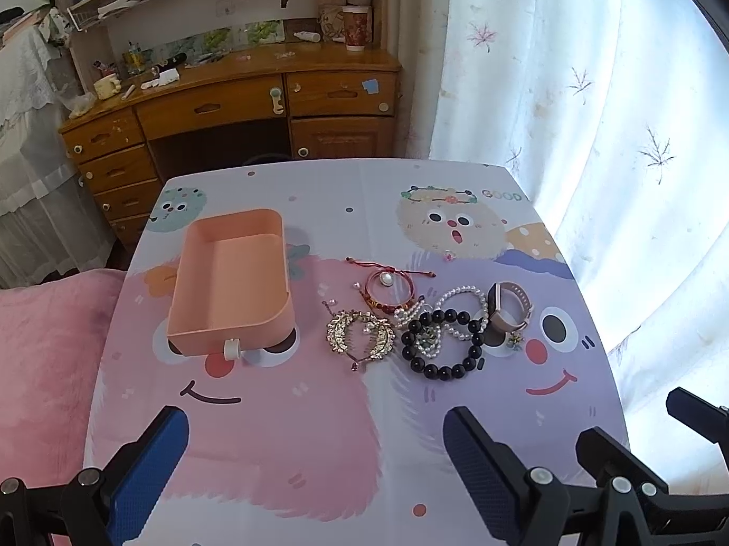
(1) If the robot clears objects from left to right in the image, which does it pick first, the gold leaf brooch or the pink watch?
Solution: The gold leaf brooch
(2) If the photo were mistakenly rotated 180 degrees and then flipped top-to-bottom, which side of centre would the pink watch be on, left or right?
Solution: Left
